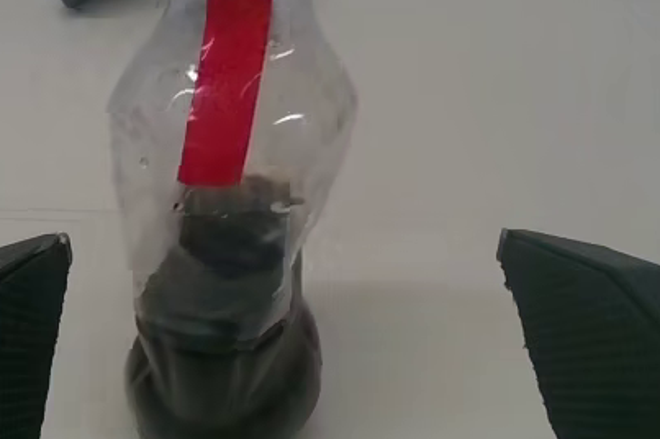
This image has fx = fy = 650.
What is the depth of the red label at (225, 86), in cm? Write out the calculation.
Real size ~ 1.2 cm
Opposite edges: (196, 82), (258, 92)
Apparent size = sqrt((258 - 196)**2 + (92 - 82)**2) = 63 px
Distance = focal length * real size / apparent size = 650 * 1.2 / 63 = 12.4 cm
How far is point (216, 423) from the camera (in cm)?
16.6
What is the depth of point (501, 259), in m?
0.10
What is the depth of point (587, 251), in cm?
8.4
